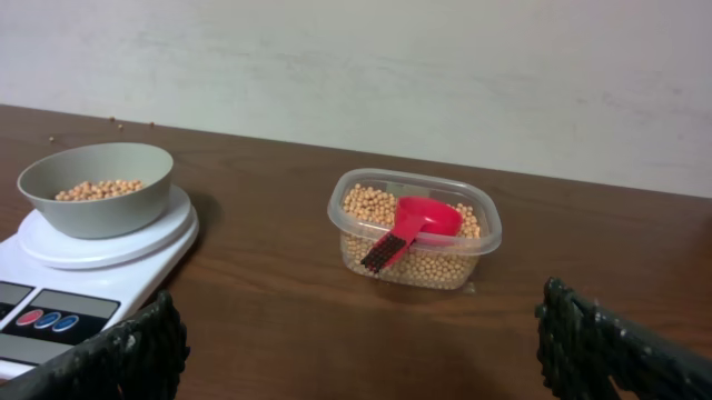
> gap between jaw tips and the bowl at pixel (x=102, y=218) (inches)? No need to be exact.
I'd put it at 11 inches.
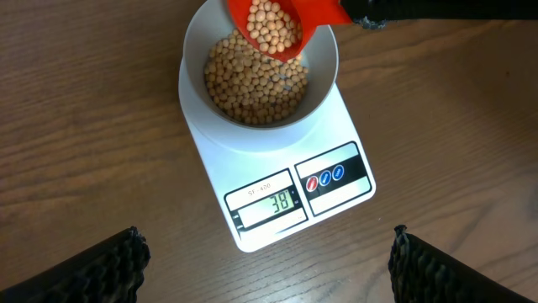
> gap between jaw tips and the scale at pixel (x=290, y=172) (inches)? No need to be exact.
I'd put it at 7 inches.
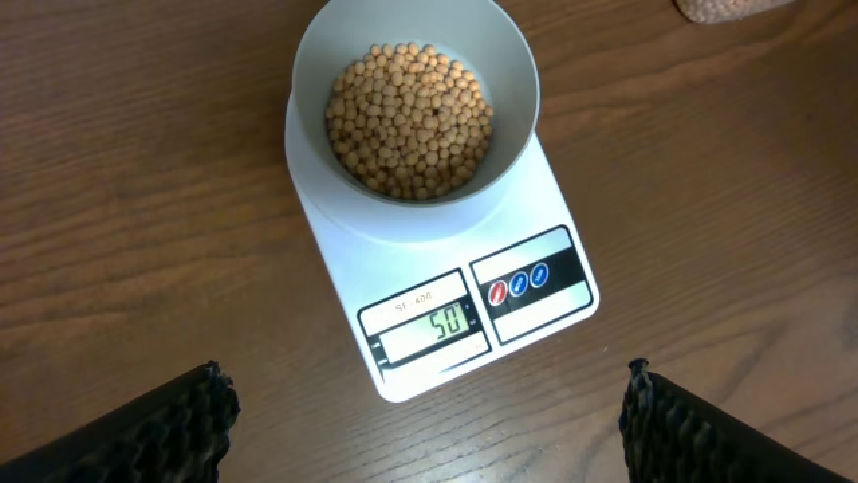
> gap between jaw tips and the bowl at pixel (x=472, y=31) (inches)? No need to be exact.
I'd put it at 8 inches.
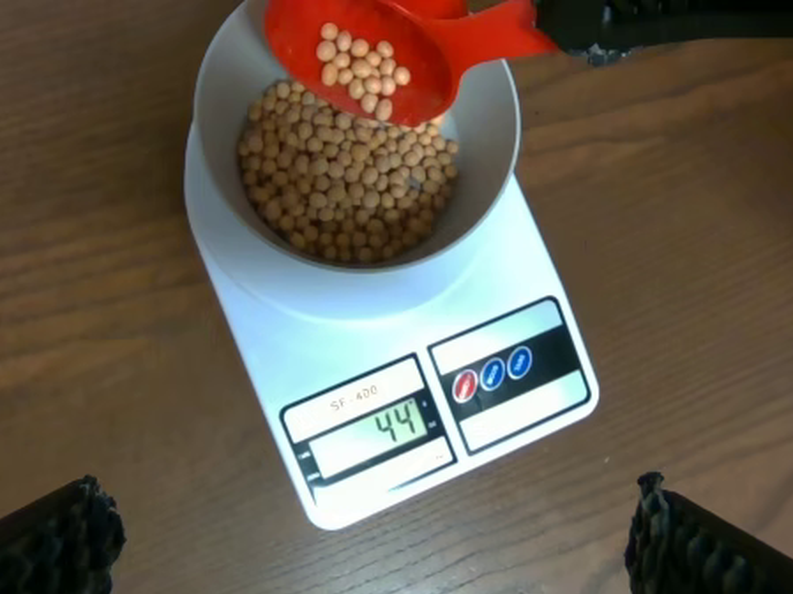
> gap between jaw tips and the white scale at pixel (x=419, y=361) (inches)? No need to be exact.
I'd put it at 7 inches.
